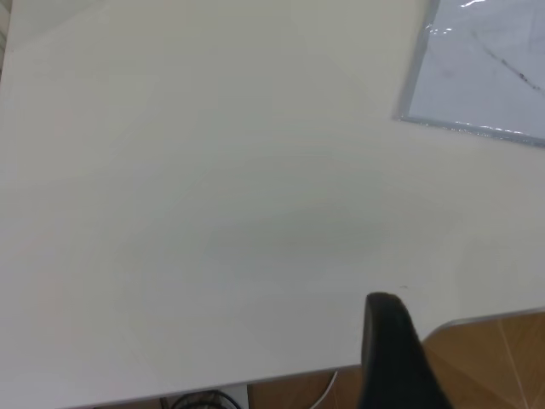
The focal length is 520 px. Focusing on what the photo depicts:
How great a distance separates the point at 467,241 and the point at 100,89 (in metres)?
0.45

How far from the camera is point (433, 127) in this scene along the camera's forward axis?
0.55m

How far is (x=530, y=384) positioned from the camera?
1150 millimetres

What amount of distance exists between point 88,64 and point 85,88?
1.43 inches

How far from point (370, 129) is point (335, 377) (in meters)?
0.77

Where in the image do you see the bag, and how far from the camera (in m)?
[485, 77], 0.572 m

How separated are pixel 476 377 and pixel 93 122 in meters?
0.98

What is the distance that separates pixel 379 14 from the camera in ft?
2.06

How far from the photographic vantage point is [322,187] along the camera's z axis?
538 mm

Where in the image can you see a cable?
[205,399]

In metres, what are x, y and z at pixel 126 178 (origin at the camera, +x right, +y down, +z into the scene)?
(-0.165, -0.035, 0.568)

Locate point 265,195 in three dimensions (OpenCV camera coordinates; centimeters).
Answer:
(-1.4, -1.6, 54.1)

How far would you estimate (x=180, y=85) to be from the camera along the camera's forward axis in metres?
0.61

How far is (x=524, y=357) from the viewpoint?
117.8 cm

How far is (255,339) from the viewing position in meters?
0.48

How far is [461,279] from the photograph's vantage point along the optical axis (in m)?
0.48
